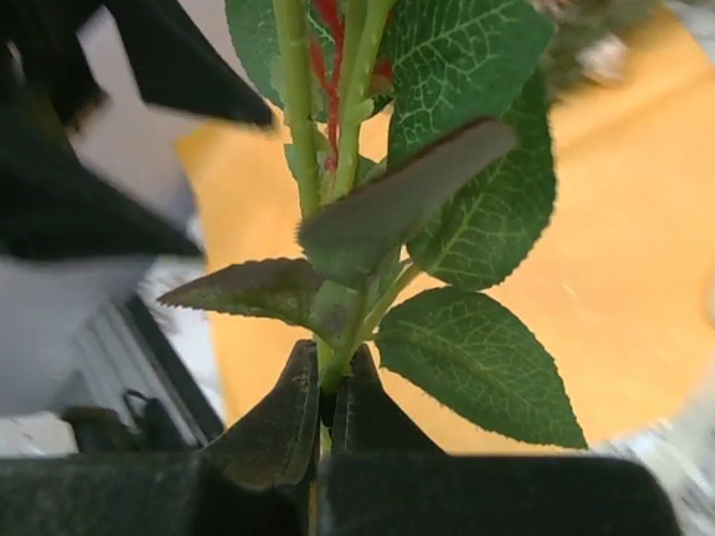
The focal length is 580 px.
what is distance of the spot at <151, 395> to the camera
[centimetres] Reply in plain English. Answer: The distance from the camera to the spot at <151, 395> is 68 cm.
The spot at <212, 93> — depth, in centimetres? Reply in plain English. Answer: In this image, the depth of the spot at <212, 93> is roughly 29 cm.
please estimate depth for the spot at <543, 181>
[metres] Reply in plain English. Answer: From where the picture was taken, the spot at <543, 181> is about 0.09 m away.
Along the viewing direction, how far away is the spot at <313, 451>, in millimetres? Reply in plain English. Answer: The spot at <313, 451> appears at a camera distance of 82 mm.
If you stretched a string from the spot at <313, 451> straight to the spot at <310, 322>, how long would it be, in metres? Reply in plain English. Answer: The spot at <313, 451> and the spot at <310, 322> are 0.04 m apart.
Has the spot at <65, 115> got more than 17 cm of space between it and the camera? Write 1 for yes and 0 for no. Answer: 1
